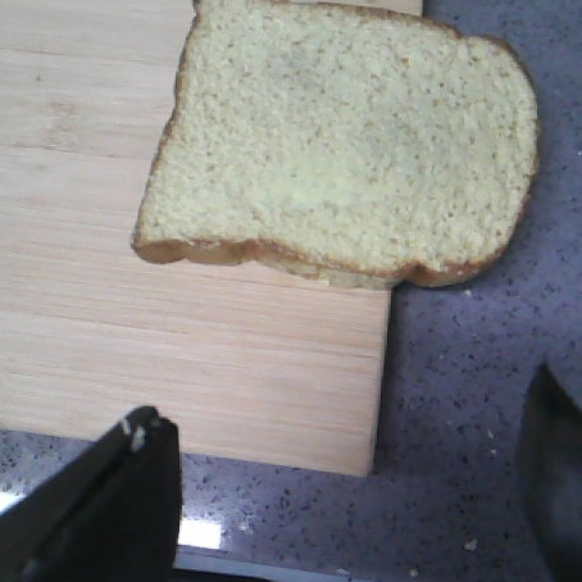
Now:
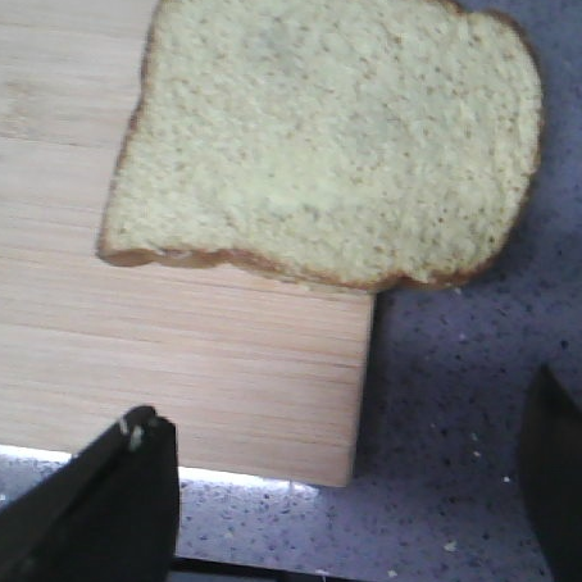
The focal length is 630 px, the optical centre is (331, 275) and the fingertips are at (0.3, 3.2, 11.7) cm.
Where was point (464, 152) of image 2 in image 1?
[469, 155]
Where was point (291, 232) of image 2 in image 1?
[313, 225]
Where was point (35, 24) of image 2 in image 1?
[78, 54]
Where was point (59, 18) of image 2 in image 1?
[101, 49]
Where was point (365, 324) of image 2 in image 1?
[383, 317]
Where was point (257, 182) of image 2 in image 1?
[280, 181]
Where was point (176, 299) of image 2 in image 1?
[204, 293]
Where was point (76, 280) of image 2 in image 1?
[110, 276]
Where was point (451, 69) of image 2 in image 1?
[454, 85]
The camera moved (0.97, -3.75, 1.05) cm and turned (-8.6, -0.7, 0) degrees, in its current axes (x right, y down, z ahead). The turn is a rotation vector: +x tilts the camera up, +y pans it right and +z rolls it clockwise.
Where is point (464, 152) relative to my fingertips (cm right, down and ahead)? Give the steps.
In image 1: (469, 155)
Lens distortion: small
With the camera's turn undone = (469, 155) rotated by (8.6, 0.7, 0) degrees = (483, 53)
Parallax in y = 53 - 152 = -99 px
Pixels from centre = 53 - 275 = -222 px
Depth = (focal length × move down - pixels from centre × move ahead) / parallax = (630 × (-3.75) - (-222) × 1.05) / (-99) = (-2362.5 - (-233.1)) / (-99) = -2129.4 / (-99) = 21.5 cm
Right of the camera = (x - centre x) × depth / focal length = (464 - 331) × 21.5 / 630 = 4.5 cm
Down from the camera = (y - centre y) × depth / focal length = (152 - 275) × 21.5 / 630 = -4.2 cm
Offset = (right, down, depth) - fingertips = (4.5, -4.2, 21.5) - (0.3, 3.2, 11.7) = (4.2, -7.4, 9.8) cm
Is that point where the fingertips would close? no
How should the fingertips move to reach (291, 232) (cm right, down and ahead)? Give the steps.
In image 1: (313, 225)
Lens distortion: small
With the camera's turn undone = (313, 225) rotated by (8.6, 0.7, 0) degrees = (320, 128)
Parallax in y = 128 - 232 = -104 px
Pixels from centre = 128 - 275 = -147 px
Depth = (focal length × move down - pixels from centre × move ahead) / parallax = (630 × (-3.75) - (-147) × 1.05) / (-104) = (-2362.5 - (-154.35)) / (-104) = -2208.15 / (-104) = 21.2 cm
Right of the camera = (x - centre x) × depth / focal length = (291 - 331) × 21.2 / 630 = -1.3 cm
Down from the camera = (y - centre y) × depth / focal length = (232 - 275) × 21.2 / 630 = -1.4 cm
Offset = (right, down, depth) - fingertips = (-1.3, -1.4, 21.2) - (0.3, 3.2, 11.7) = (-1.6, -4.6, 9.5) cm
Is that point where the fingertips would close? no
